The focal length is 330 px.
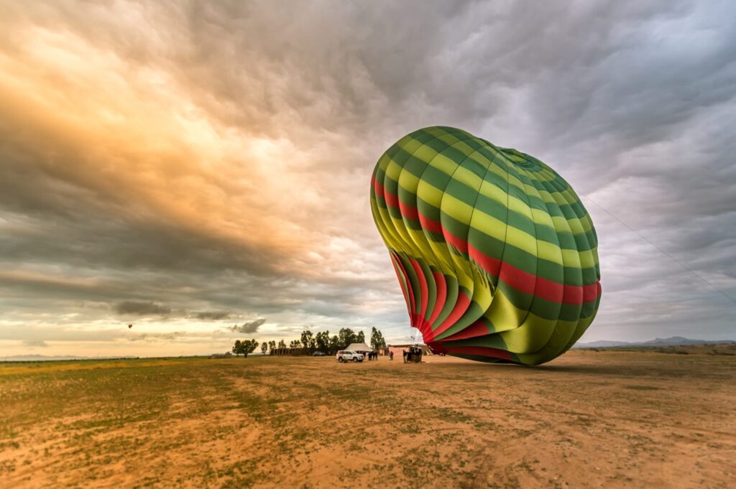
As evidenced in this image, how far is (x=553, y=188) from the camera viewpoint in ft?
72.4

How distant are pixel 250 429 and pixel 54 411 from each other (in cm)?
722

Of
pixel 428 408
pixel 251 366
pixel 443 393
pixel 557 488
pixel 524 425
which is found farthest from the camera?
pixel 251 366

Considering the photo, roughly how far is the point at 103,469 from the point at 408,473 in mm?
5311

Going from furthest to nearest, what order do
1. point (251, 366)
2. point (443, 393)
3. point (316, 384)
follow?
1. point (251, 366)
2. point (316, 384)
3. point (443, 393)

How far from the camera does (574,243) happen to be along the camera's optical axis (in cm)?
1902

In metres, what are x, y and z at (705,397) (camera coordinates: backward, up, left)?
(-11.15, -5.10, -11.23)

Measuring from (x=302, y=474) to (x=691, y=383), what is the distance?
17903 mm

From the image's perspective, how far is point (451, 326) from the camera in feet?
71.3

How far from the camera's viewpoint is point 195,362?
48.6 meters

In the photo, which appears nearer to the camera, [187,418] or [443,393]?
[187,418]

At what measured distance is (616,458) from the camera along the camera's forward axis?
240 inches

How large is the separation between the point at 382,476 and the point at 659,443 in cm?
578

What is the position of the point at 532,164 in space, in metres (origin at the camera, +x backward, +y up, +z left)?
(-23.64, 5.63, -11.59)

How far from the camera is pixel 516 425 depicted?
809 centimetres

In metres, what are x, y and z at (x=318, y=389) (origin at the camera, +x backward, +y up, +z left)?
(-13.78, -5.97, 2.03)

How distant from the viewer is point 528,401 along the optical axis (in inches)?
417

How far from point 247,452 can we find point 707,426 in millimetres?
10280

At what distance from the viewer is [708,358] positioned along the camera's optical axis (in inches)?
1340

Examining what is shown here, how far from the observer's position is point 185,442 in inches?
282

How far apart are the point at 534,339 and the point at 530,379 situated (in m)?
3.17

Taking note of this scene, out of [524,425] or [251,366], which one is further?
[251,366]

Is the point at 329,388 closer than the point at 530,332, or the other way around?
the point at 329,388
